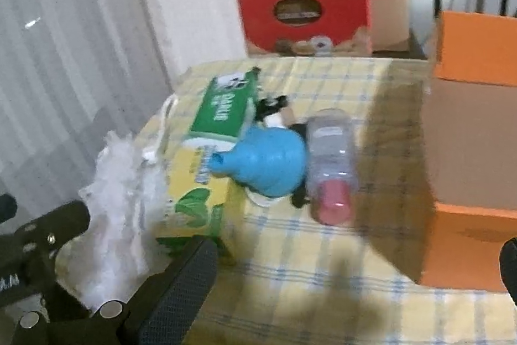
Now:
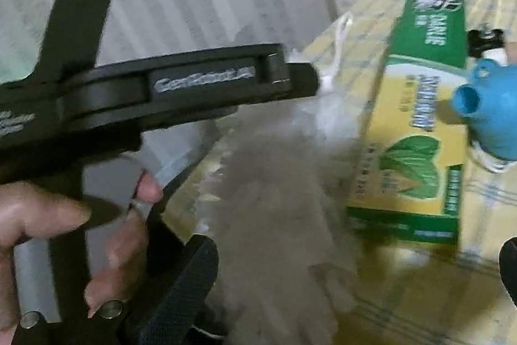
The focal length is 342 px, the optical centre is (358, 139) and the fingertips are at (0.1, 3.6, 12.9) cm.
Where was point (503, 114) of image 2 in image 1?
[246, 168]
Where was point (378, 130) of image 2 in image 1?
[175, 187]
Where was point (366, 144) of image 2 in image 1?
[168, 197]
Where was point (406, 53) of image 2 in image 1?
[199, 130]
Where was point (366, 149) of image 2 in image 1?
[168, 200]
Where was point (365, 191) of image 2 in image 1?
[167, 227]
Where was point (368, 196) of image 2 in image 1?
[168, 230]
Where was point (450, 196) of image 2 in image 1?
[214, 224]
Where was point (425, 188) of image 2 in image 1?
[200, 221]
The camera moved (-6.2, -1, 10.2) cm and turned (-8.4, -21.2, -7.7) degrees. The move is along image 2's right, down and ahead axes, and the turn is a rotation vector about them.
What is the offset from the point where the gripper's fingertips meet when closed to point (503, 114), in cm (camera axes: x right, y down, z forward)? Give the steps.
Same point in image 1: (246, 168)
Lens distortion: too large to triangulate
Estimated depth ≈ 16.5 cm
Right of the camera ≈ 7.5 cm
Down from the camera ≈ -1.3 cm
From the fingertips = (right, down, depth) - fingertips = (7.5, -1.3, 16.5) - (0.1, 3.6, 12.9) = (7.4, -4.9, 3.6) cm
Between the fingers? no
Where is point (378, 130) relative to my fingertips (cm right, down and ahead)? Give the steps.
Same point in image 1: (175, 187)
Lens distortion: too large to triangulate
Estimated depth ≈ 19.3 cm
Right of the camera = (x - centre x) × depth / focal length = (378 - 358) × 19.3 / 342 = 1.1 cm
Down from the camera = (y - centre y) × depth / focal length = (130 - 139) × 19.3 / 342 = -0.5 cm
From the fingertips = (right, down, depth) - fingertips = (1.1, -0.5, 19.3) - (0.1, 3.6, 12.9) = (1.0, -4.1, 6.4) cm
Between the fingers? no
